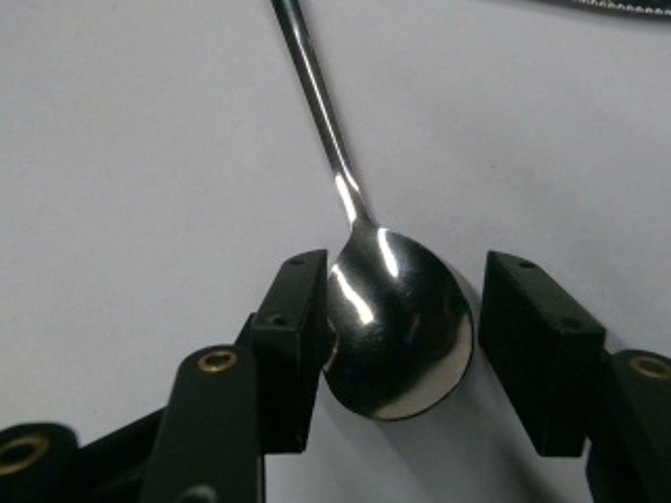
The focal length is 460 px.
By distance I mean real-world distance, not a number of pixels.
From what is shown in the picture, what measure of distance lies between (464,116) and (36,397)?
14.1 centimetres

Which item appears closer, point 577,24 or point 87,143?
point 577,24

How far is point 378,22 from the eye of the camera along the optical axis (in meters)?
0.150

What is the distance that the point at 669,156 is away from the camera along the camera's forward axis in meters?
0.111

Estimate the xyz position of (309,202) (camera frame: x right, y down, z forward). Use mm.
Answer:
(-7, -14, 130)

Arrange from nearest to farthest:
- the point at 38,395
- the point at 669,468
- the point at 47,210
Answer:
1. the point at 669,468
2. the point at 38,395
3. the point at 47,210

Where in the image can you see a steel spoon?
(393, 315)

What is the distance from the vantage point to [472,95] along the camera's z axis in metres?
0.132

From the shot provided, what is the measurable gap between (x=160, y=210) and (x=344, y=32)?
8.3 centimetres

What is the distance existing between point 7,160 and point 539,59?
0.588 ft

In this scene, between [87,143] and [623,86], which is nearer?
[623,86]

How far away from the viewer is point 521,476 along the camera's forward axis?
0.094 metres

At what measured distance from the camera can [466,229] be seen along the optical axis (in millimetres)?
117

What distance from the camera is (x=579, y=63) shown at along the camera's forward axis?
0.127 meters

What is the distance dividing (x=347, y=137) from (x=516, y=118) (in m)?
0.049

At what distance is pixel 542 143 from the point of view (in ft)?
0.396

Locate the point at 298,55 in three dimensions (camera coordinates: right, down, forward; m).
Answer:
(-0.012, -0.064, 0.150)

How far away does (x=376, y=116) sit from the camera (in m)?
0.136
